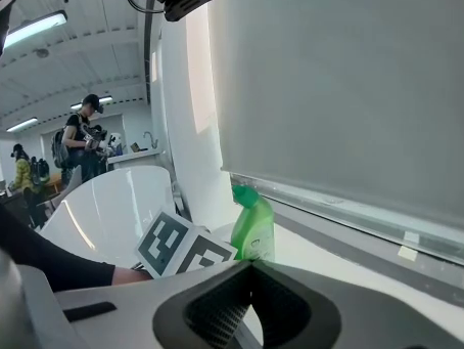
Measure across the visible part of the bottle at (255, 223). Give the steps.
True size ≈ 6.3 cm
Edge pixels: (236, 223), (273, 223)
Apparent size = 273 - 236 = 37 px
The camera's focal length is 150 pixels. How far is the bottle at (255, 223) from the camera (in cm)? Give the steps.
Depth = focal length * true size / apparent size = 150 * 6.3 / 37 = 25.5 cm
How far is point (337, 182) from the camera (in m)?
0.222
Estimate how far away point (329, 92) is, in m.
0.195
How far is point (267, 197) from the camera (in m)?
0.662
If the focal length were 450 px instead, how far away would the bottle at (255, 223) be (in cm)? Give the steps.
Depth = focal length * true size / apparent size = 450 * 6.3 / 37 = 76.6 cm
